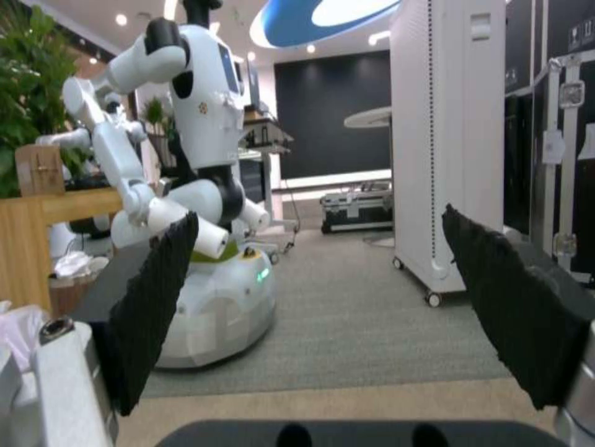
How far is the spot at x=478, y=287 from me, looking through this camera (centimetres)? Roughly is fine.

10 centimetres.

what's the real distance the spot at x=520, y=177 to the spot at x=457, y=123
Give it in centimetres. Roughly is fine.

83 centimetres.

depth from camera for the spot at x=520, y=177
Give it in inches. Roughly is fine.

67 inches.

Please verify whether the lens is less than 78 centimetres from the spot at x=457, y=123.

No.

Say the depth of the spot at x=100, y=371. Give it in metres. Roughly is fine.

0.07 metres.

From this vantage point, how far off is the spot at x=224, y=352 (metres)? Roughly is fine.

1.00 metres.

